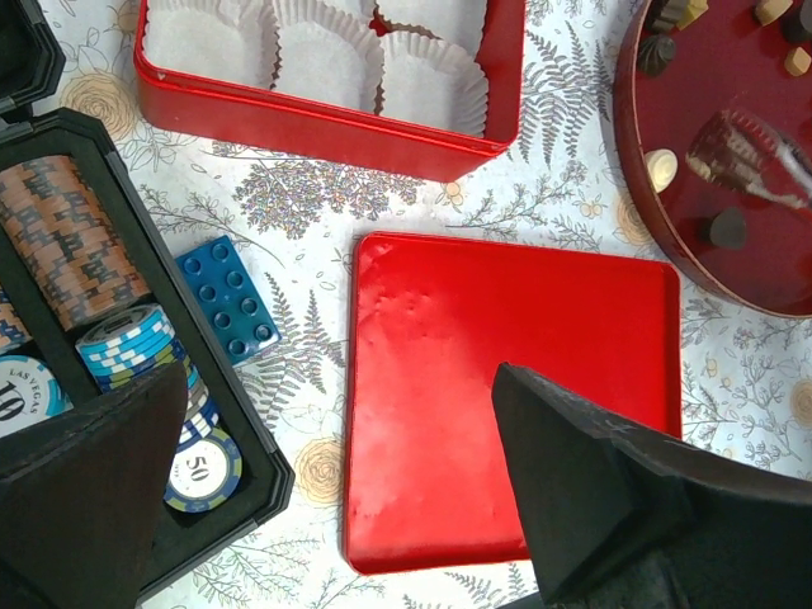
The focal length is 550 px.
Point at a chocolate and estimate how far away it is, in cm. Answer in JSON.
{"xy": [657, 45], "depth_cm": 38.9}
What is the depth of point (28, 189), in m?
0.219
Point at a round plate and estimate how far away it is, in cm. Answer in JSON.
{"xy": [766, 275], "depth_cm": 43.0}
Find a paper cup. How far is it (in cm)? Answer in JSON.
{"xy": [434, 85], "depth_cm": 34.7}
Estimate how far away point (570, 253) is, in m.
0.370
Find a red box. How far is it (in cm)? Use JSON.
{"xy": [190, 104], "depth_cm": 26.6}
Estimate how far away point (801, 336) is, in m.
0.444
